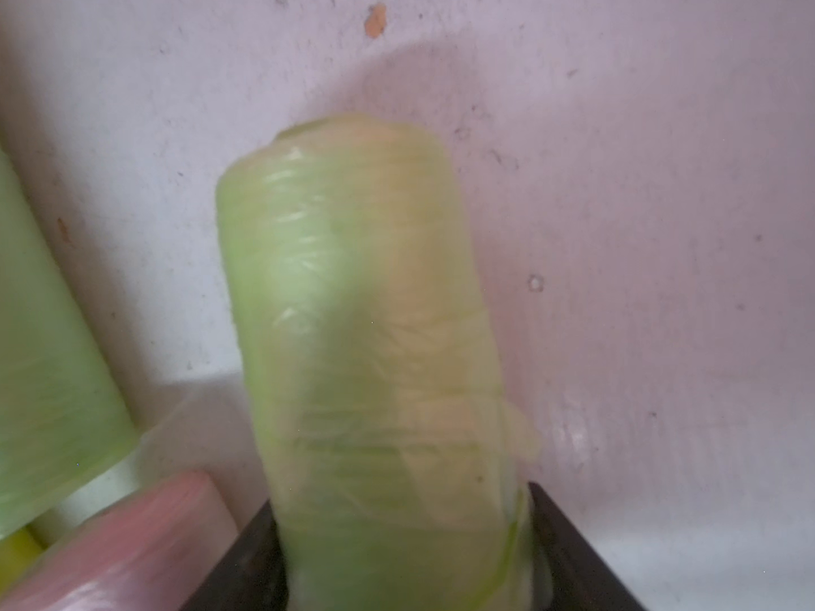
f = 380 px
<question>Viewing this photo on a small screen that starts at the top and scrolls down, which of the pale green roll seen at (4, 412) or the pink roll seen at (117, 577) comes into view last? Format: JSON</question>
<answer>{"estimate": "the pink roll"}</answer>
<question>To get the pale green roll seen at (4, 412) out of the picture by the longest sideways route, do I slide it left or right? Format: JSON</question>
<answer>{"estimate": "right"}</answer>
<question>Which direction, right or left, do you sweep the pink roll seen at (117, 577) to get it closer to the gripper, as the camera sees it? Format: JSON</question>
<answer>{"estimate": "right"}</answer>
